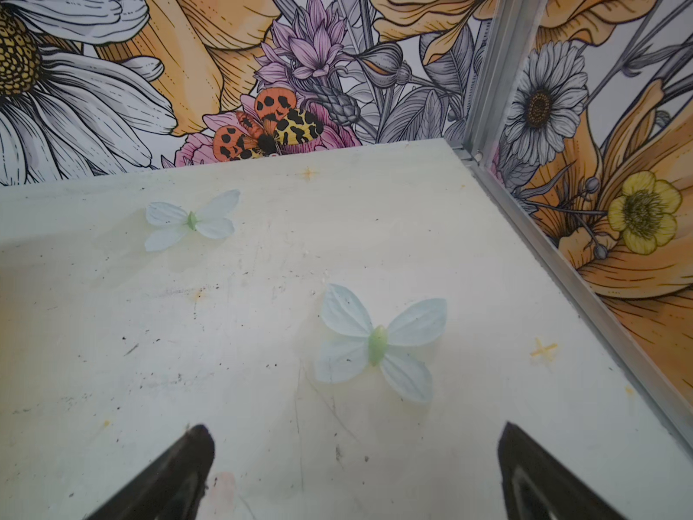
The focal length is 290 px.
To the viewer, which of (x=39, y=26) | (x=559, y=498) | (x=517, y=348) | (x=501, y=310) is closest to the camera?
(x=559, y=498)

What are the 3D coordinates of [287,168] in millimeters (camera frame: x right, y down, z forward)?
(-77, -111, 392)

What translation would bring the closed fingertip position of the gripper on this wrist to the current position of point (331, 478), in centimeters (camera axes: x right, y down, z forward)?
(-1.0, 6.6, 7.6)

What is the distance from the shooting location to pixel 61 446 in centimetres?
18.5

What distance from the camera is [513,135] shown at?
1.321ft

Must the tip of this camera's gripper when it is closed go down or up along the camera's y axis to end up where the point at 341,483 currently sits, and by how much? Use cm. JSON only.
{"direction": "down", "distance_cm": 6.8}

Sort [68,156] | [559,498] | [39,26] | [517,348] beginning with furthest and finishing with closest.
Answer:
[68,156] > [39,26] > [517,348] > [559,498]

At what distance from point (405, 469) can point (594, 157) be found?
0.327 m

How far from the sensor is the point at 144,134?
15.46 inches

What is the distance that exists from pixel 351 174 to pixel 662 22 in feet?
0.947

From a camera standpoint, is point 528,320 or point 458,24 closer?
point 528,320

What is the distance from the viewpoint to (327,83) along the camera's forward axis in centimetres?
38.7

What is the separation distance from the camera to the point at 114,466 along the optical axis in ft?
0.578

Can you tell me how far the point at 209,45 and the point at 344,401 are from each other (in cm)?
38.0

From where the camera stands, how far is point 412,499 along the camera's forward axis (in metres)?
0.159

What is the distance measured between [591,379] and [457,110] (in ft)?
1.220

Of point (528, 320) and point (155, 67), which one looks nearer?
point (528, 320)

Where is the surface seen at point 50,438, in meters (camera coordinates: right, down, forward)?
(-0.192, 0.108, 0.189)

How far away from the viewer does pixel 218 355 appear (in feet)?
0.728

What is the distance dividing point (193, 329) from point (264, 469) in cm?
11.9

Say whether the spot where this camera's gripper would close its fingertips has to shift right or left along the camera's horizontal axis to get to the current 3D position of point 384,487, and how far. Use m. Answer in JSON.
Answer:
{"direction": "right", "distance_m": 0.021}

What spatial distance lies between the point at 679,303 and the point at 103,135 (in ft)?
2.066

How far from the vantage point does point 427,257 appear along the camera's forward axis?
0.279m

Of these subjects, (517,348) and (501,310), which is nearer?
(517,348)

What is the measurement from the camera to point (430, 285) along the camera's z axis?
0.257 metres

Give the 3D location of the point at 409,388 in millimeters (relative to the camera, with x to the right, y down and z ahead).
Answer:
(44, 85, 200)

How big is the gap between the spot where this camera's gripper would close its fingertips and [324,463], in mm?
102
